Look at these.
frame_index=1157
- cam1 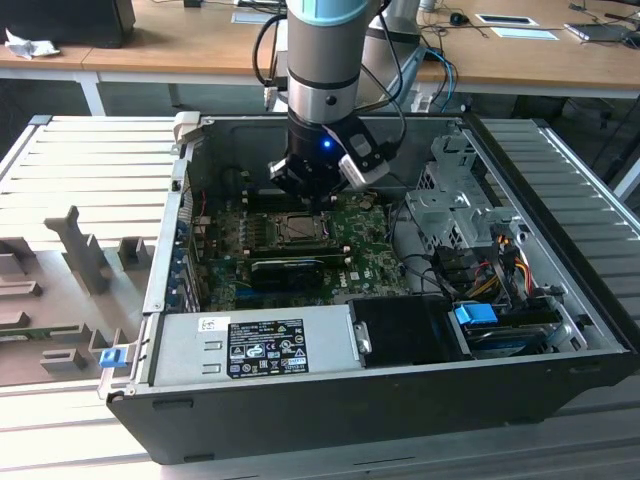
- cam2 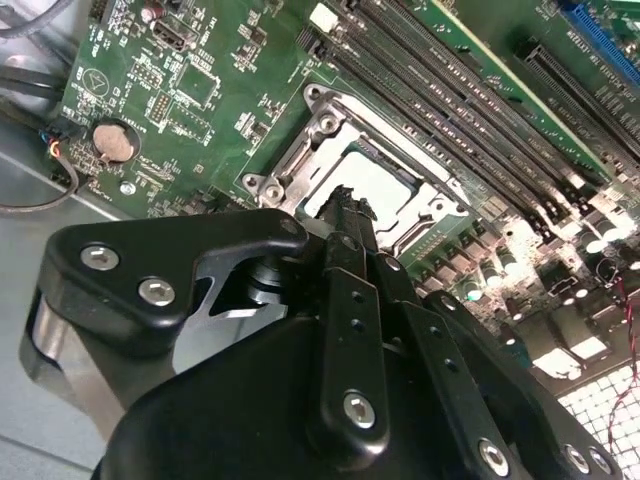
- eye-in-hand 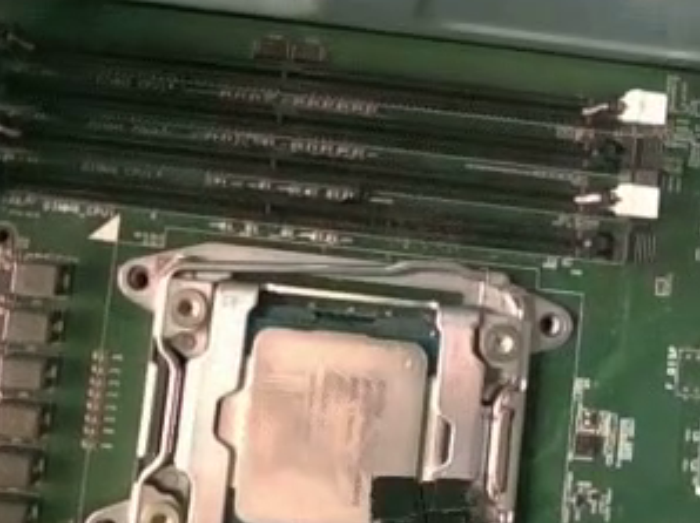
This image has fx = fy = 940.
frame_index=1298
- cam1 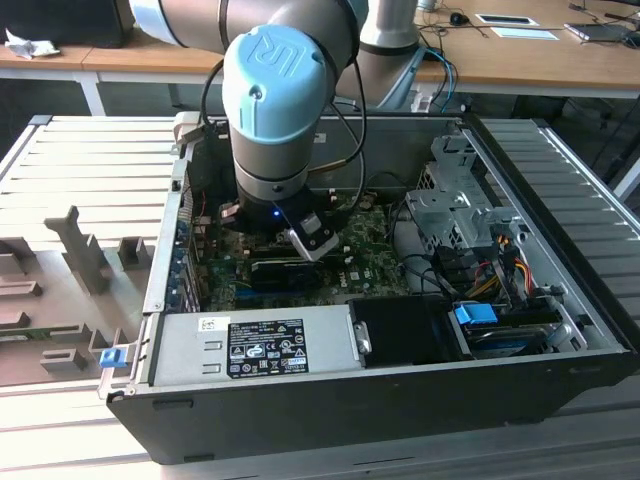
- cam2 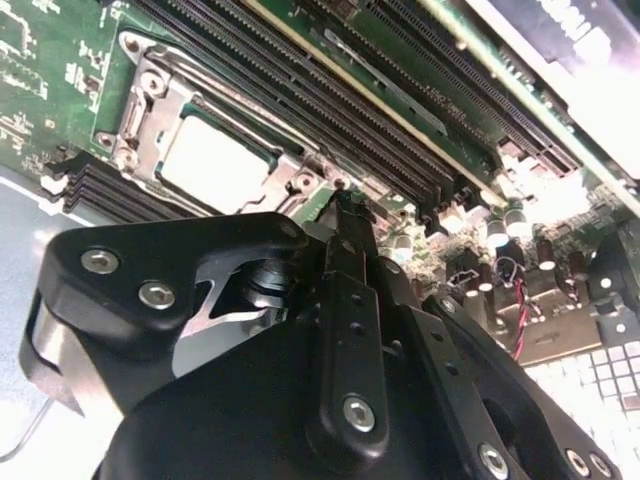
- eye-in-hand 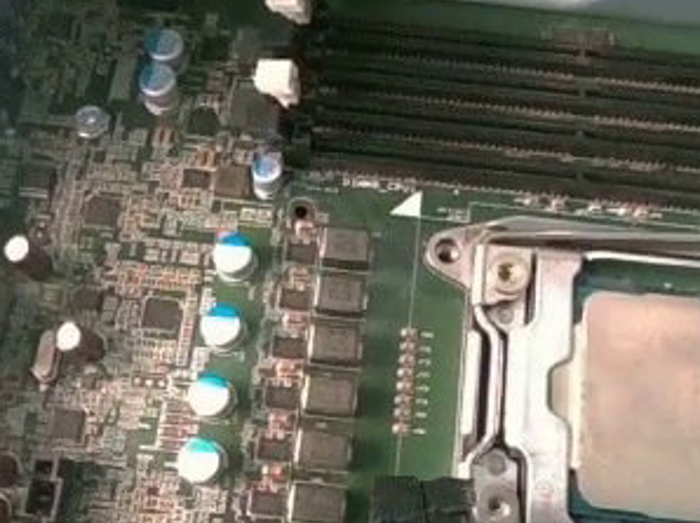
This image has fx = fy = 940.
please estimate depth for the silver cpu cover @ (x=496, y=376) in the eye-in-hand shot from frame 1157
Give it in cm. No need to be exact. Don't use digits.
Twenty-one centimetres.
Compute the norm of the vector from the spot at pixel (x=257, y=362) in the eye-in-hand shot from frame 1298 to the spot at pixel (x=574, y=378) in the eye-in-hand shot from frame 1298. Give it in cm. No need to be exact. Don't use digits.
Six centimetres.
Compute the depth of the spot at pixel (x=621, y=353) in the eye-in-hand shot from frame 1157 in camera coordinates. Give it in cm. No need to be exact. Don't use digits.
Twenty-two centimetres.
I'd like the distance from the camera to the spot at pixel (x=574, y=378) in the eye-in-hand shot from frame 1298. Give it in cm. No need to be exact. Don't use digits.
Nineteen centimetres.
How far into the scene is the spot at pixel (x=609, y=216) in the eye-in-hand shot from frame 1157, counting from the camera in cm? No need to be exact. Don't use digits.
Twenty-one centimetres.
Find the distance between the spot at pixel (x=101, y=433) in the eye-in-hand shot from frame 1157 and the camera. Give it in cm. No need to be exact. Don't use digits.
Twenty-one centimetres.
